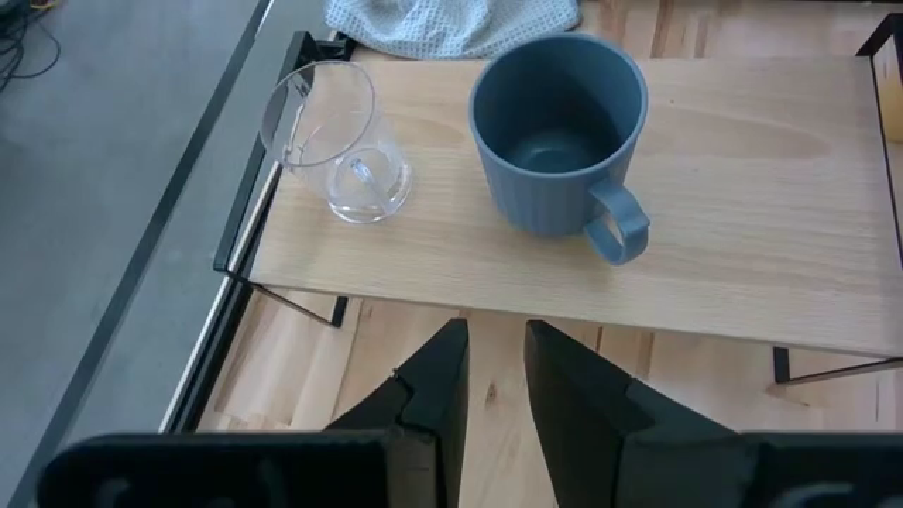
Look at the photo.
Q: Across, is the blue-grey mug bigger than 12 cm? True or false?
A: False.
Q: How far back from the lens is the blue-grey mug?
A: 27.4 cm.
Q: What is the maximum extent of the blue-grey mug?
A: 10.7 cm.
